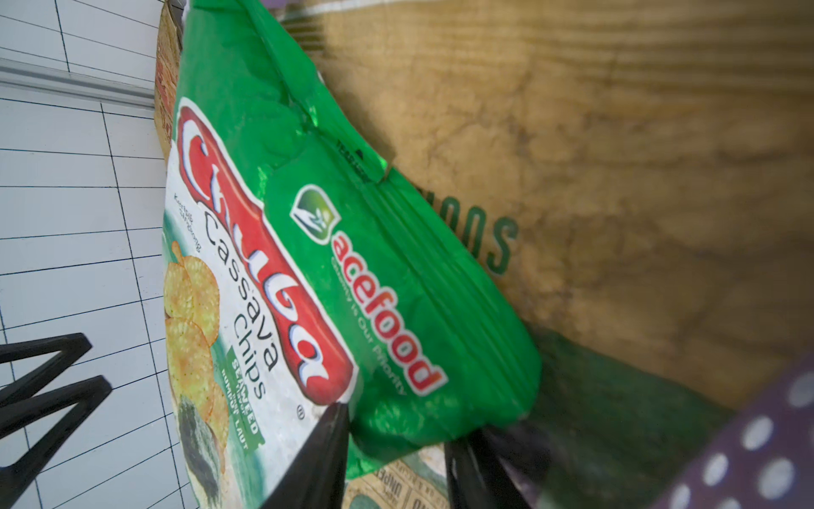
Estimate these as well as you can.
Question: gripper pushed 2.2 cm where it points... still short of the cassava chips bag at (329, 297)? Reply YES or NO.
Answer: NO.

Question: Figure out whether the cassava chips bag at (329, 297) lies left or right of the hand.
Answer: Left.

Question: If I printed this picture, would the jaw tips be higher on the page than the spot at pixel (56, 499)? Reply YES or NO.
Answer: YES.

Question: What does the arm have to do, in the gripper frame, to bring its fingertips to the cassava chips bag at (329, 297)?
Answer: Left by 2.2 cm, up by 3.7 cm, forward by 1.1 cm.

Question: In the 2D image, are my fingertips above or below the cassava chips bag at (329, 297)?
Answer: Below.

